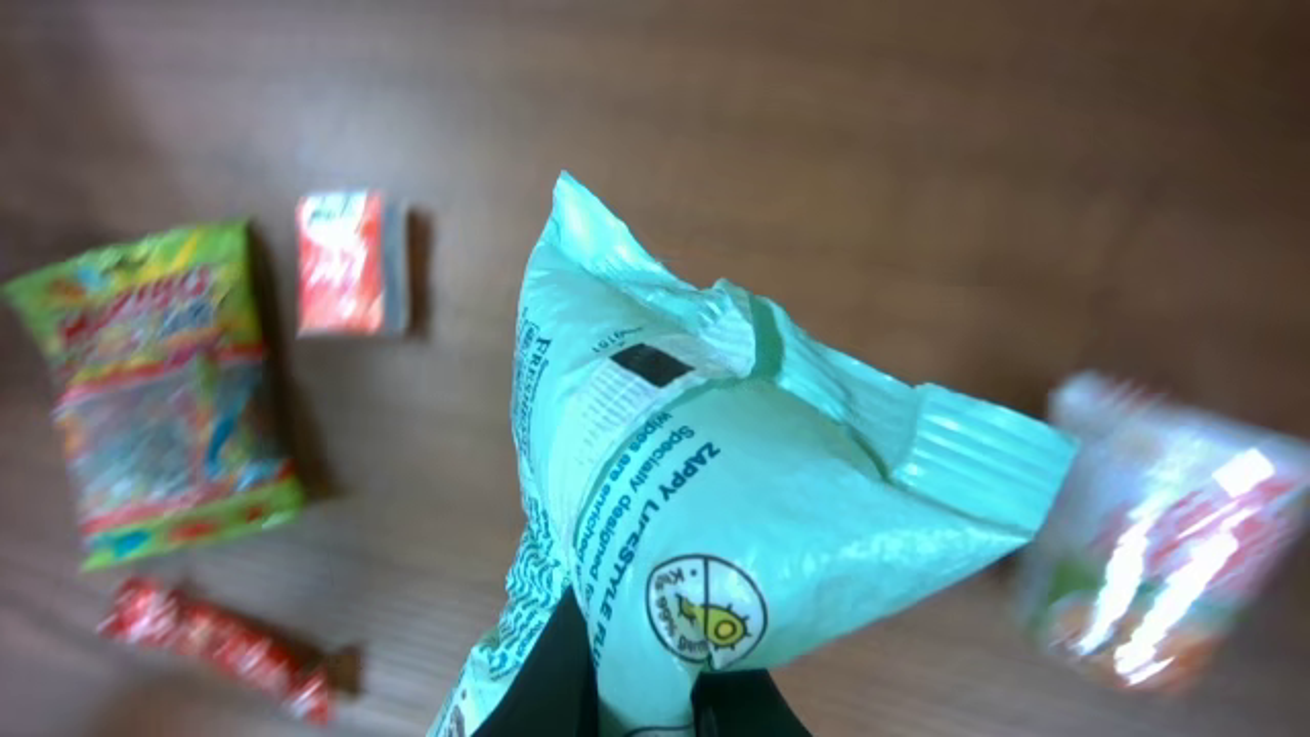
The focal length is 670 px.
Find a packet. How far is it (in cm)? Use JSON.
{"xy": [138, 310], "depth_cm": 37.3}
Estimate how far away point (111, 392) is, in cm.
36.7
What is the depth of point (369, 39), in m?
0.385
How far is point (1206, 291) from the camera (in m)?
0.322
